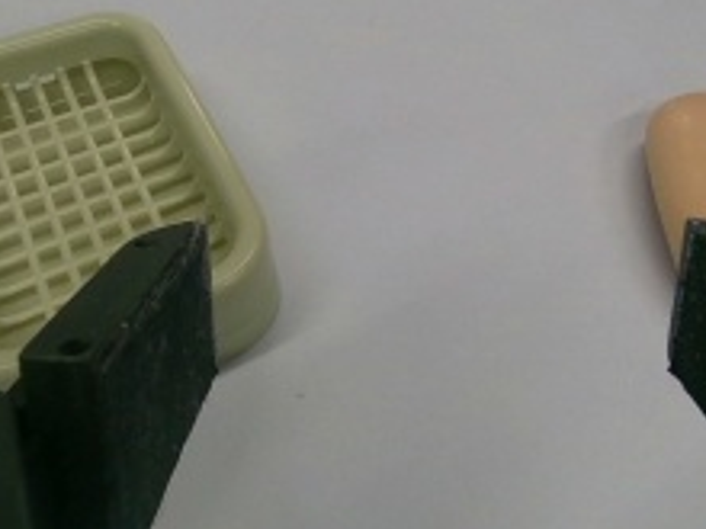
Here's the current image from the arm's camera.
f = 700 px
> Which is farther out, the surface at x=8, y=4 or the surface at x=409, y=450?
The surface at x=8, y=4.
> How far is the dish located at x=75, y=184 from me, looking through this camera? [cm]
Approx. 21.2 cm.
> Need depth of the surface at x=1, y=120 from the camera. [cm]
Approx. 23.1 cm.
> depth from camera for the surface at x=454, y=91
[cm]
Approx. 26.2 cm.
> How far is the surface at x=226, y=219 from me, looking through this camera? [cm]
Approx. 19.3 cm.
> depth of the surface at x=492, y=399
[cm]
Approx. 19.3 cm.
